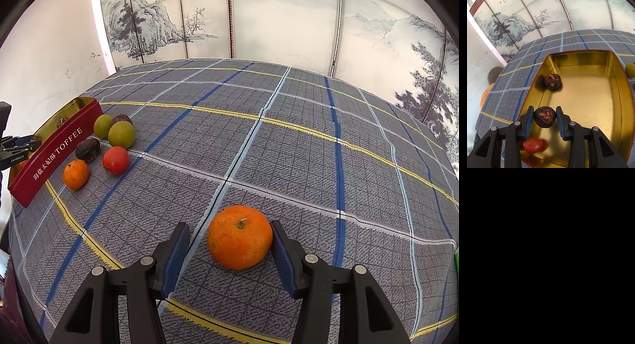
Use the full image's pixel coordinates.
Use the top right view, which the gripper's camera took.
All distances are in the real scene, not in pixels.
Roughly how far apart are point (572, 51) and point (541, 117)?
162 mm

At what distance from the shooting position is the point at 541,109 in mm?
109

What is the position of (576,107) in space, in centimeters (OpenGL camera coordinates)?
(5.0, -4.5, -14.4)

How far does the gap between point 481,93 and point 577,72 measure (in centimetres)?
156.9

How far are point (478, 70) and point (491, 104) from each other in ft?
4.384

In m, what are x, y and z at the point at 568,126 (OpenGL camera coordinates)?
(0.019, -0.043, -0.072)

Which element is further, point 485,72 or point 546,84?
point 485,72

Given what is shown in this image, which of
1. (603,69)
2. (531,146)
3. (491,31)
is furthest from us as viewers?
(491,31)

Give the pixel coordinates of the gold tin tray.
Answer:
(619, 116)

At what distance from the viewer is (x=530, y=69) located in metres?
0.287

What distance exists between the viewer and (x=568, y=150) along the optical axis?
0.097 m

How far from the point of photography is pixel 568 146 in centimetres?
10.2

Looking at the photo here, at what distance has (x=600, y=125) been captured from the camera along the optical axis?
10.4 centimetres

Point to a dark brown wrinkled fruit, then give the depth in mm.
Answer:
(544, 119), 99 mm

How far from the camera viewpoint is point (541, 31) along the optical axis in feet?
3.029

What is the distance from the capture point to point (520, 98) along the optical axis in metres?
0.209

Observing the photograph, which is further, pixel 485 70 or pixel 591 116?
pixel 485 70

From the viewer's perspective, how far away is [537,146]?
9.6 centimetres

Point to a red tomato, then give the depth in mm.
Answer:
[533, 145], 95 mm
